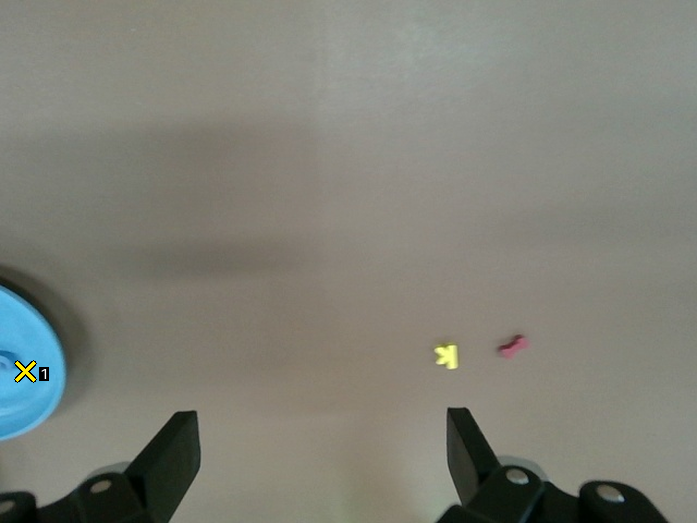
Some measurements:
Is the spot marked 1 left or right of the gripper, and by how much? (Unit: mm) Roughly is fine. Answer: 330 to the left
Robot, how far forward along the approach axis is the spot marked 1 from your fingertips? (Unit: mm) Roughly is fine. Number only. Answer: 271
